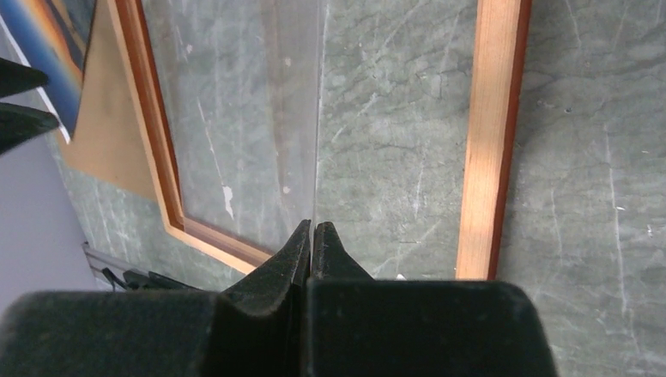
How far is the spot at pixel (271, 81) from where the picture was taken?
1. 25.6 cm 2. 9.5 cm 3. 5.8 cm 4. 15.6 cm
1
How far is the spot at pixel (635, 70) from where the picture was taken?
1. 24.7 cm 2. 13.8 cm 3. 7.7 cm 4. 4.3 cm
2
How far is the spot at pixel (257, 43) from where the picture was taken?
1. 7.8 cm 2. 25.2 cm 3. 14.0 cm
2
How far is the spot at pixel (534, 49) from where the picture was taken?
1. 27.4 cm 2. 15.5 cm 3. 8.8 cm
2
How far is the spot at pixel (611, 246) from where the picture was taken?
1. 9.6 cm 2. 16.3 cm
2
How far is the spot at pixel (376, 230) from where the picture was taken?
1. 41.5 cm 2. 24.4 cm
2
